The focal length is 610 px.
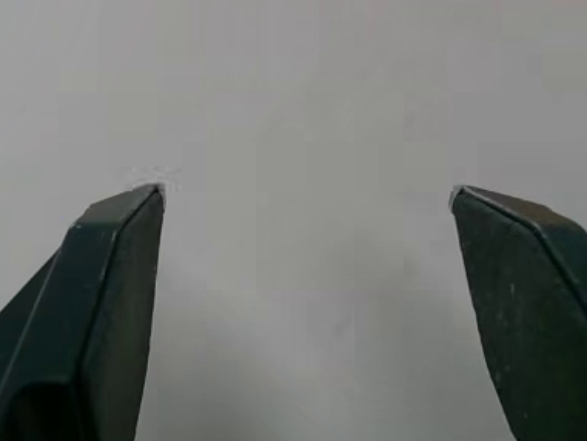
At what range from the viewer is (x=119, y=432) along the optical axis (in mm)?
72

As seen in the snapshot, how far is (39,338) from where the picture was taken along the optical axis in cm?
6.2

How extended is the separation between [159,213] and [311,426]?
0.050m

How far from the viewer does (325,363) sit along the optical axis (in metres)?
0.122

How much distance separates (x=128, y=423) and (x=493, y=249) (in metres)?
0.055

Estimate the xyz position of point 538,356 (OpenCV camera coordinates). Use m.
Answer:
(0.030, 0.016, 0.077)

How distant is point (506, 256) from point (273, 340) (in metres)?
0.053

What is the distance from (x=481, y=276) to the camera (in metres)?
0.094

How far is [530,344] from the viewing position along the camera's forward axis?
0.079 meters

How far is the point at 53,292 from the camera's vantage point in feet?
0.216

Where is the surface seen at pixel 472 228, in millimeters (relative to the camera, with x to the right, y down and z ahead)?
(28, 1, 96)

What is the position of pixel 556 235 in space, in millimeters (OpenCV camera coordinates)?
(32, 2, 77)

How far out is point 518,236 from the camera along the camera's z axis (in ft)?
0.266

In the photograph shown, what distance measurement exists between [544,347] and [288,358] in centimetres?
5.6

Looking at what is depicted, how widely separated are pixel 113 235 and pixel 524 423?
0.187 ft

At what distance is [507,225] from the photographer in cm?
8.4

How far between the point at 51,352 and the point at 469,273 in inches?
2.59

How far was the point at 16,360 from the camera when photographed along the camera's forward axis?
6.0cm
